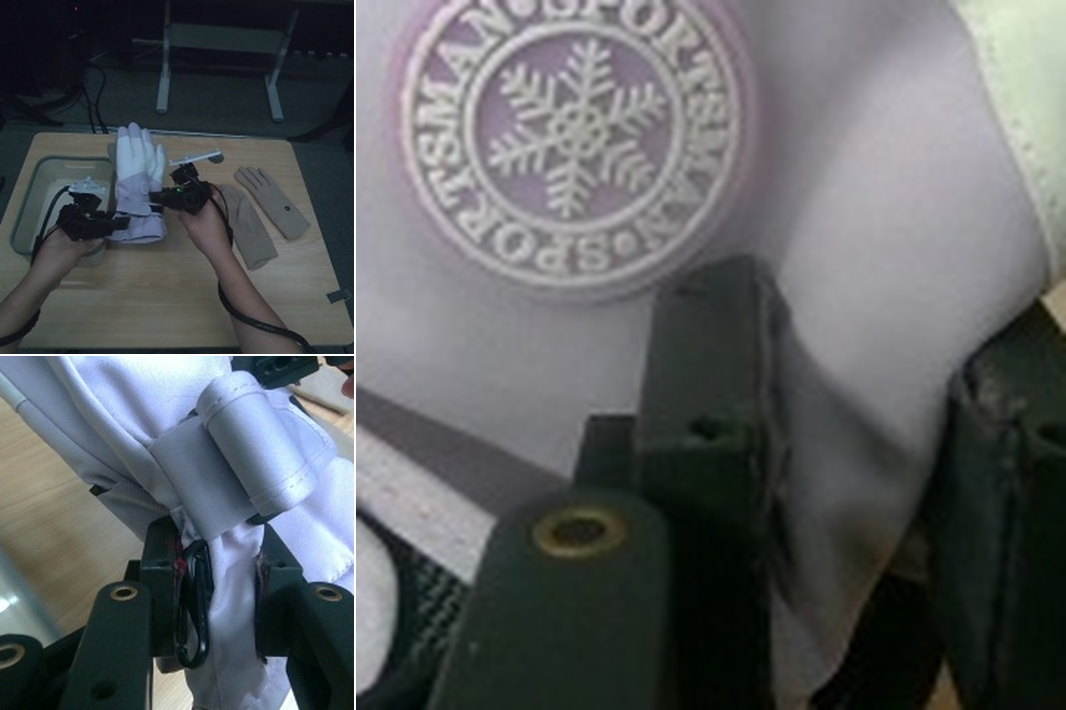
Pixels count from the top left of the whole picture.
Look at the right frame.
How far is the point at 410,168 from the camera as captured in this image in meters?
0.085

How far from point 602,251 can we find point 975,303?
29mm

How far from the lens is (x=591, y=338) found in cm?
9.1

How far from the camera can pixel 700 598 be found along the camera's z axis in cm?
7.7

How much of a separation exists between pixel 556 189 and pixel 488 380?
1.8cm

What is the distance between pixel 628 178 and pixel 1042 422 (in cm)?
3.5

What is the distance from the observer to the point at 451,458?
93 mm

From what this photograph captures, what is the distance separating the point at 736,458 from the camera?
73 millimetres

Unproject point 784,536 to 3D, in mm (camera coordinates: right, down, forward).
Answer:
(6, 15, 94)

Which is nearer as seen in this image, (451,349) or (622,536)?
(622,536)

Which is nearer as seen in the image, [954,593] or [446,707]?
[446,707]

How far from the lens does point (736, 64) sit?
0.270 ft

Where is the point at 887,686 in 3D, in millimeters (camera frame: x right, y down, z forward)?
(18, 33, 114)

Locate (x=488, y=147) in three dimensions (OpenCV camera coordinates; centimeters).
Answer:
(-1.7, -1.6, 8.4)

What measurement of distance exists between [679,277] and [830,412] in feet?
0.056

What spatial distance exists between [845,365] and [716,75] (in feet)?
0.085

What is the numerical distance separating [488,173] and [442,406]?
0.021m

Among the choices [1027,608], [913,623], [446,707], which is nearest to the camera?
[446,707]

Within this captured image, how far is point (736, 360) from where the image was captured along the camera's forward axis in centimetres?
8.2

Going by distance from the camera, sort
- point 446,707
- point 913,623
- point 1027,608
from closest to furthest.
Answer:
point 446,707
point 1027,608
point 913,623

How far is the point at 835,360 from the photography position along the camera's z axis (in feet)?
0.303

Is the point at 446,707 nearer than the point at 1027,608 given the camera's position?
Yes

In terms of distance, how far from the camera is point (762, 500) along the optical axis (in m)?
0.076
